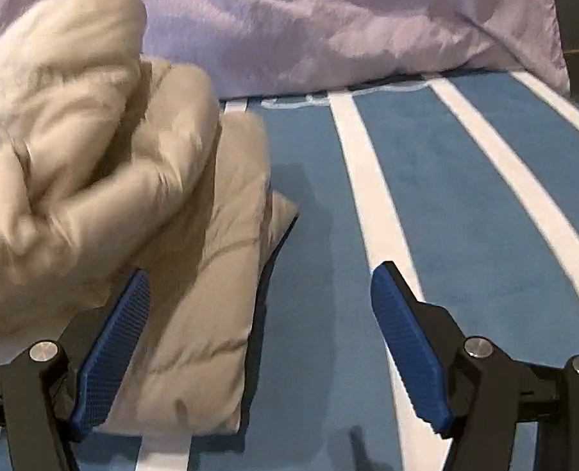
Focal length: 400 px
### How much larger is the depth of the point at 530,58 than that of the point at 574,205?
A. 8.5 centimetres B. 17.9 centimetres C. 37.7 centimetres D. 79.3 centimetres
B

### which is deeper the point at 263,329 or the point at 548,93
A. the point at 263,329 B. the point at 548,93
B

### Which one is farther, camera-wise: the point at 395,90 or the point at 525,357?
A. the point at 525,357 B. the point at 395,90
B

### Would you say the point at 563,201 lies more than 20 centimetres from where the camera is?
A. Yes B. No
A

